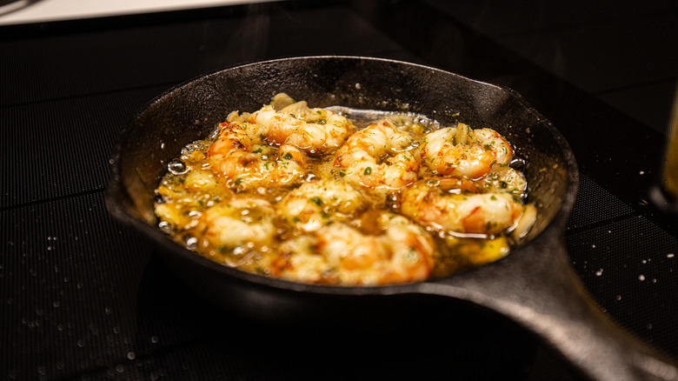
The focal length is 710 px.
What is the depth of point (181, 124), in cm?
38.8
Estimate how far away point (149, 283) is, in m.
0.329
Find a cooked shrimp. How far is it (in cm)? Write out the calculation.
Position in the image: (358, 254)
Endpoints: (271, 263), (433, 247)
Size in the image = √((433 - 271)² + (263 - 247)²) = 163 px
Real size ≈ 6.6 cm
Depth = focal length · real size / size in the image = 710 · 6.6 / 163 = 28.7 cm
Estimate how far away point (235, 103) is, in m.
0.420
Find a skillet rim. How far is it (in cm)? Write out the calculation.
Position in the image: (184, 253)
Endpoints: (104, 197), (577, 187)
Size in the image = √((577 - 104)² + (197 - 187)²) = 473 px
Real size ≈ 18.5 cm
Depth = focal length · real size / size in the image = 710 · 18.5 / 473 = 27.8 cm
